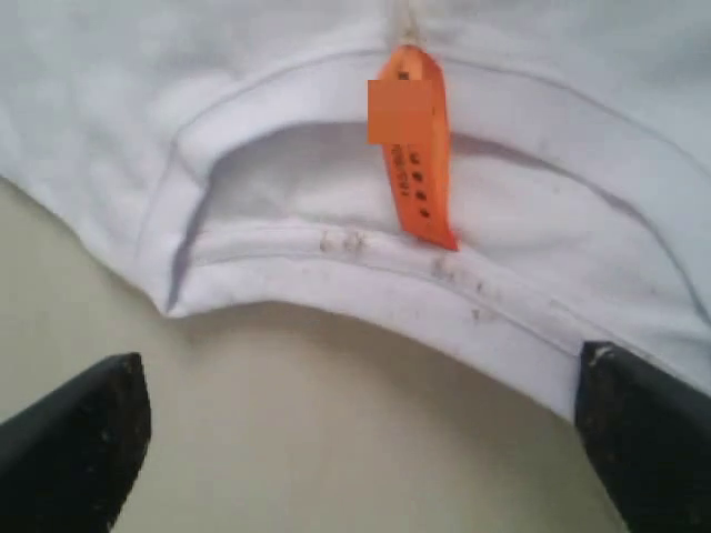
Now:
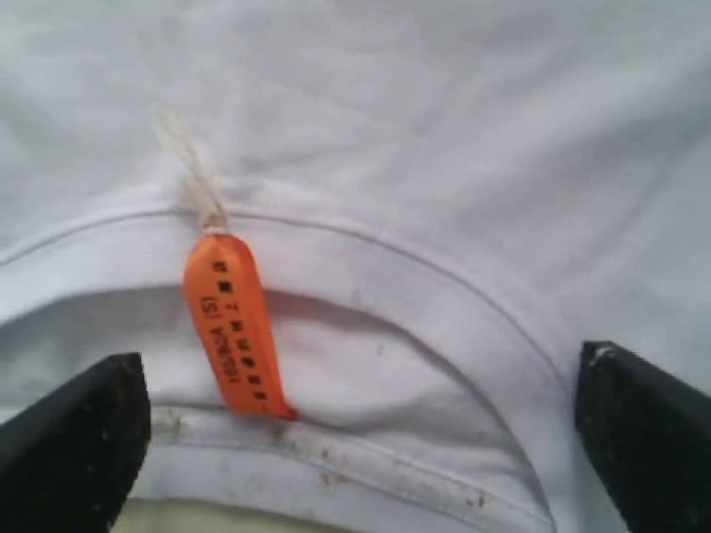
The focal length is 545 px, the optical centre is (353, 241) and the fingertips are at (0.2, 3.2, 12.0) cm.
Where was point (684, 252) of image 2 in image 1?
out of view
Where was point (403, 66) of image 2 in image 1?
out of view
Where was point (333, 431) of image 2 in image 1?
[491, 269]
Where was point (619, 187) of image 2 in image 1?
out of view
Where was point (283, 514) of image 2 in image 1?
[431, 346]
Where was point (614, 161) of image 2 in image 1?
out of view
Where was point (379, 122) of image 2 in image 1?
out of view
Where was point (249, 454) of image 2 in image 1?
[412, 281]
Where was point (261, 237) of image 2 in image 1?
[458, 81]
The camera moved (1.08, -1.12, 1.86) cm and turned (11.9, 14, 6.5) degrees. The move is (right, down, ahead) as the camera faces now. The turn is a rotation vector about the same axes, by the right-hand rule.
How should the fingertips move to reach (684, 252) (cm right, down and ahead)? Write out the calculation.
Same point in image 1: out of view, so can't triangulate
Depth ≈ 12.8 cm
Right of the camera = (x - centre x) · depth / focal length = (684 - 353) · 12.8 / 545 = 7.8 cm
Down from the camera = (y - centre y) · depth / focal length = (252 - 241) · 12.8 / 545 = 0.3 cm
From the fingertips = (right, down, depth) - fingertips = (7.8, 0.3, 12.8) - (0.2, 3.2, 12.0) = (7.6, -2.9, 0.8) cm
Between the fingers? no
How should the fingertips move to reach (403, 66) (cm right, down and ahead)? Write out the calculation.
Same point in image 1: out of view, so can't triangulate
Depth ≈ 13.1 cm
Right of the camera = (x - centre x) · depth / focal length = (403 - 353) · 13.1 / 545 = 1.2 cm
Down from the camera = (y - centre y) · depth / focal length = (66 - 241) · 13.1 / 545 = -4.2 cm
From the fingertips = (right, down, depth) - fingertips = (1.2, -4.2, 13.1) - (0.2, 3.2, 12.0) = (1.0, -7.4, 1.1) cm
Between the fingers? no
